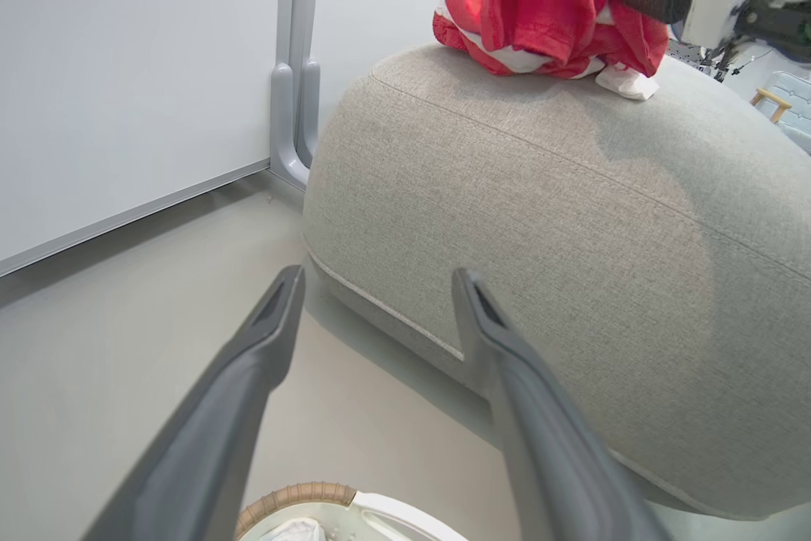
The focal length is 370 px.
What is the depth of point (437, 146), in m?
0.31
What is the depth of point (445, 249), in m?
0.33
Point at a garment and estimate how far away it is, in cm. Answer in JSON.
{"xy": [559, 38], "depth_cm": 27.6}
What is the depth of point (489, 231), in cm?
30.4
